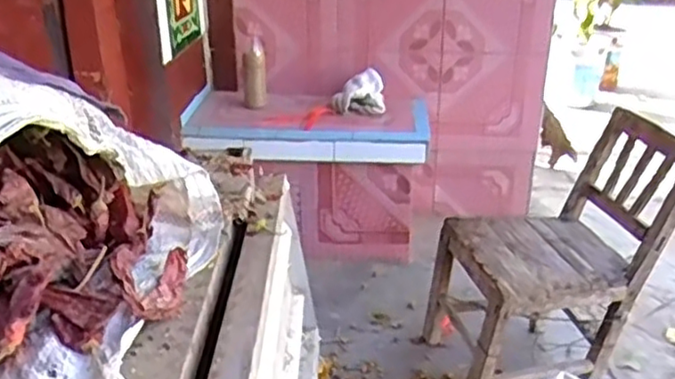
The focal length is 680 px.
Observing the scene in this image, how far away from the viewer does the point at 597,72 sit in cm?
258.3

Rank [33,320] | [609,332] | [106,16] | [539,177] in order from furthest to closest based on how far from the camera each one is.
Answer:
[539,177]
[106,16]
[609,332]
[33,320]

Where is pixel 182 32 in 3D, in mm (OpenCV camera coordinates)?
(-382, -387, 1684)

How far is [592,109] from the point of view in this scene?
9.003 ft

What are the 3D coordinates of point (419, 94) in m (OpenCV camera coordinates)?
(0.213, -0.245, 1.770)

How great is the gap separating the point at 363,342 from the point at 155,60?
817 millimetres

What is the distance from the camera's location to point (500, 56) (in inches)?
68.47

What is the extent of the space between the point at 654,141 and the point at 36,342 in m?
1.079

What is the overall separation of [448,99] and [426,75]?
92 millimetres

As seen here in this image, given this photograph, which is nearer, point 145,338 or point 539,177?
point 145,338

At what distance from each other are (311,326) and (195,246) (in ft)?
1.287

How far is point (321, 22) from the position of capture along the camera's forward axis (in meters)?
1.846

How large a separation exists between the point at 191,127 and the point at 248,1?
37.5cm

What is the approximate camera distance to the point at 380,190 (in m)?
1.761

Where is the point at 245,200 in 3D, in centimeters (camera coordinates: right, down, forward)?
(-12.0, 1.4, 89.0)

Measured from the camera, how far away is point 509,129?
1.874 metres

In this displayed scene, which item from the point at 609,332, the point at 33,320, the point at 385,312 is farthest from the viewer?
the point at 385,312

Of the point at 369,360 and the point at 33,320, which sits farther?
the point at 369,360

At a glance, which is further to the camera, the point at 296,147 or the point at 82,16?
the point at 296,147

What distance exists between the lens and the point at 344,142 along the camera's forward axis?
5.494 ft

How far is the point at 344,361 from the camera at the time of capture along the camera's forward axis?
153.0 centimetres

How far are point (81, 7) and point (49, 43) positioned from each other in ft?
0.378

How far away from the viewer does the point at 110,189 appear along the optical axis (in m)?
0.704
